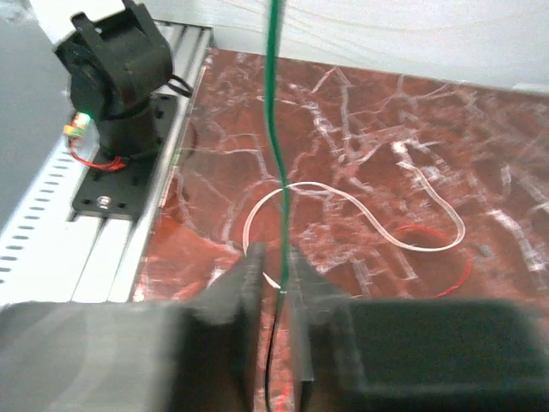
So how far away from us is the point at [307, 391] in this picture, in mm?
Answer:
approximately 68 mm
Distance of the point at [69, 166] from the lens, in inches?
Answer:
approximately 14.4 in
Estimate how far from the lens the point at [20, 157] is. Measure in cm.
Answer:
approximately 37.0 cm
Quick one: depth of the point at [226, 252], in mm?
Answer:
approximately 332 mm
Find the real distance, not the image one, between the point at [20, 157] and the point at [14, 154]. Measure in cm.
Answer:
approximately 0.8 cm
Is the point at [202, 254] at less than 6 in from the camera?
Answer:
no
